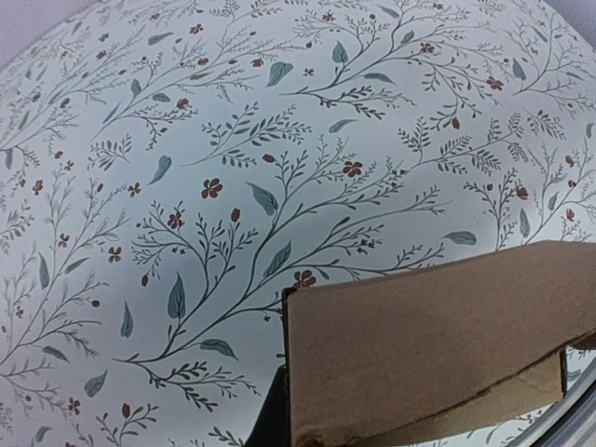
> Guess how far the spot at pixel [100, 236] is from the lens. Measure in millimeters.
Maybe 225 mm.
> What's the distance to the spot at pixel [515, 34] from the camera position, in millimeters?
272 mm or so.
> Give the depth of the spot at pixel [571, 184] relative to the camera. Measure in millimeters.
211 mm.
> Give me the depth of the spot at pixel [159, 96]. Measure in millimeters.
That's 265 mm.
